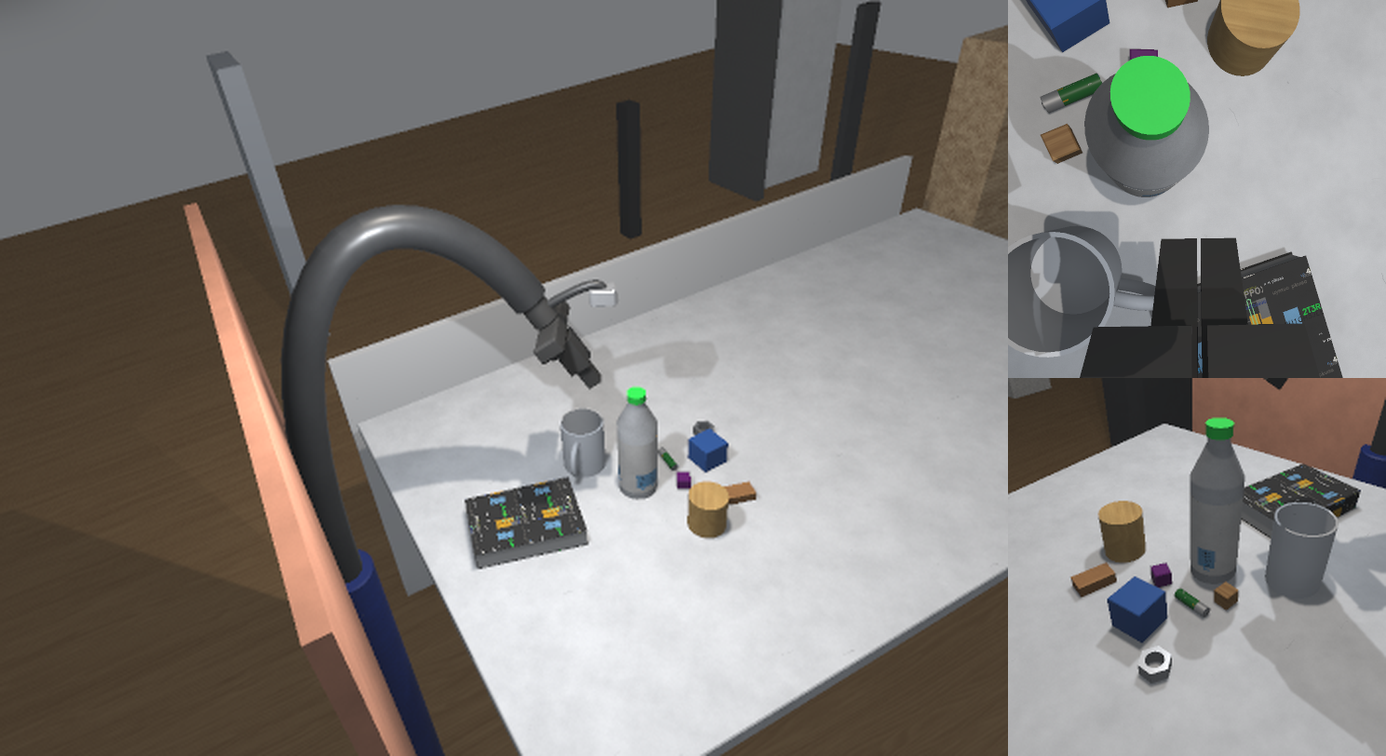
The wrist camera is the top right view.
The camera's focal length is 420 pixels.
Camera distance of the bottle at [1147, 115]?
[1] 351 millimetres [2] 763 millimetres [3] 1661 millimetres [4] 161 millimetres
[4] 161 millimetres
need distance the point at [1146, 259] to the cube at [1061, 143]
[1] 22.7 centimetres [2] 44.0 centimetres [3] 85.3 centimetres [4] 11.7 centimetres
[4] 11.7 centimetres
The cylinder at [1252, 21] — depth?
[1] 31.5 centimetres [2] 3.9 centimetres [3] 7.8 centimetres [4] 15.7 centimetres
[1] 31.5 centimetres
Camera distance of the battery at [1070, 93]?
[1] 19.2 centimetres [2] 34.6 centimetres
[2] 34.6 centimetres
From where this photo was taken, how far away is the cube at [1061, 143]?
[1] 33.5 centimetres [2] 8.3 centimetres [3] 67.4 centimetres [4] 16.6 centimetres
[1] 33.5 centimetres
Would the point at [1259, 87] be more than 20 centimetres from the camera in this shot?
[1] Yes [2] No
[1] Yes
